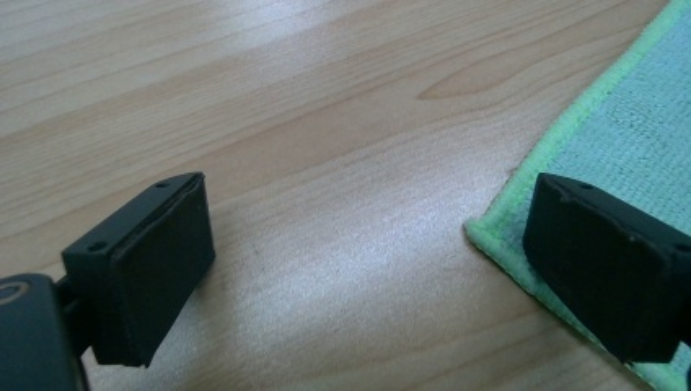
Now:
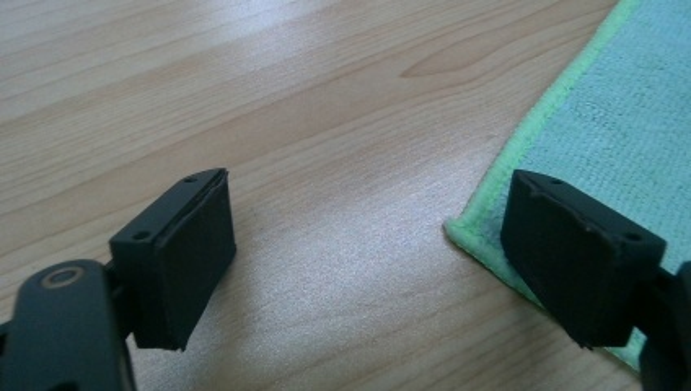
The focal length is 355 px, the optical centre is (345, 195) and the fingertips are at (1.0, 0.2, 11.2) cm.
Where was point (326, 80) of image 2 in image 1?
[337, 101]
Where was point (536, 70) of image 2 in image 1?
[564, 95]
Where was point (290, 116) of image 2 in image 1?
[297, 140]
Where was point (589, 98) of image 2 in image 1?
[627, 104]
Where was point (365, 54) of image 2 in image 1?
[380, 72]
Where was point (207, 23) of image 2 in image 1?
[212, 33]
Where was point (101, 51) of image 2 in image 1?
[99, 62]
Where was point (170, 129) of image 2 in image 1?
[168, 152]
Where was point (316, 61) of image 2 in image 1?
[327, 78]
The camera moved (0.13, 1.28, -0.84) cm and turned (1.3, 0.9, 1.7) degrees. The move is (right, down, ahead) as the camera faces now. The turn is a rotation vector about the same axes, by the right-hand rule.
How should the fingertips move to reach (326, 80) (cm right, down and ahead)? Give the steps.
Same point in image 1: (337, 101)
Lens distortion: small
With the camera's turn undone = (337, 101) rotated by (-1.3, -0.9, -1.7) degrees = (329, 110)
Disparity in y = 110 - 80 = 30 px
Pixels from centre = 110 - 195 = -85 px
Depth = (focal length * move down - pixels from centre * move ahead) / disparity = (355 * 1.28 - (-85) * (-0.84)) / 30 = (454.4 - 71.4) / 30 = 383 / 30 = 12.8 cm
Right of the camera = (x - centre x) * depth / focal length = (326 - 345) * 12.8 / 355 = -0.7 cm
Down from the camera = (y - centre y) * depth / focal length = (80 - 195) * 12.8 / 355 = -4.1 cm
Offset = (right, down, depth) - fingertips = (-0.7, -4.1, 12.8) - (1.0, 0.2, 11.2) = (-1.7, -4.3, 1.6) cm
Between the fingers? no
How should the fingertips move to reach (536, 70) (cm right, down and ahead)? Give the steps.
Same point in image 1: (564, 95)
Lens distortion: small
With the camera's turn undone = (564, 95) rotated by (-1.3, -0.9, -1.7) degrees = (552, 98)
Disparity in y = 98 - 70 = 28 px
Pixels from centre = 98 - 195 = -97 px
Depth = (focal length * move down - pixels from centre * move ahead) / disparity = (355 * 1.28 - (-97) * (-0.84)) / 28 = (454.4 - 81.48) / 28 = 372.92 / 28 = 13.3 cm
Right of the camera = (x - centre x) * depth / focal length = (536 - 345) * 13.3 / 355 = 7.2 cm
Down from the camera = (y - centre y) * depth / focal length = (70 - 195) * 13.3 / 355 = -4.7 cm
Offset = (right, down, depth) - fingertips = (7.2, -4.7, 13.3) - (1.0, 0.2, 11.2) = (6.2, -4.9, 2.1) cm
Between the fingers? no
